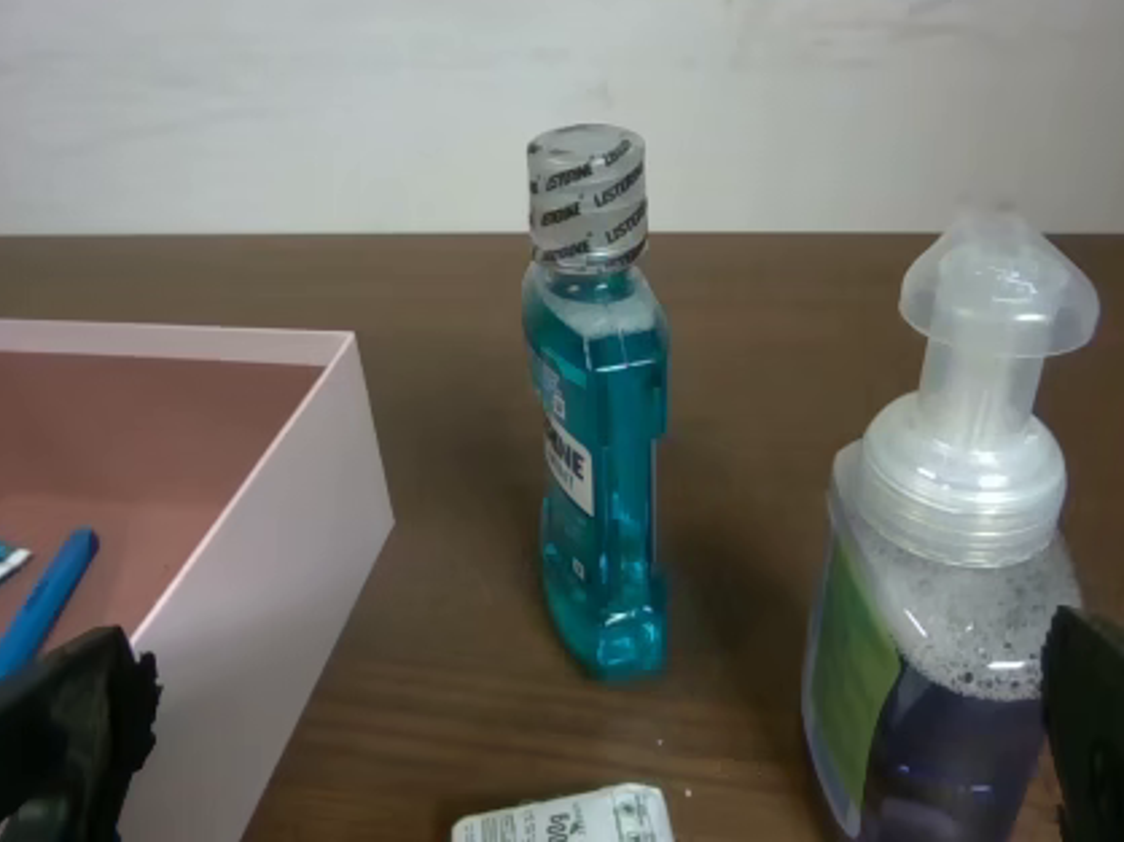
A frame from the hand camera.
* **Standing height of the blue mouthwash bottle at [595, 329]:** 17.6 centimeters.
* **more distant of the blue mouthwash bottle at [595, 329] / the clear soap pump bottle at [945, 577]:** The blue mouthwash bottle.
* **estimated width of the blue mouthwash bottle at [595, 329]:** 3.5 centimeters.
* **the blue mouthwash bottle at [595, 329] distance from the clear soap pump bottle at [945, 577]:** 10.0 centimeters.
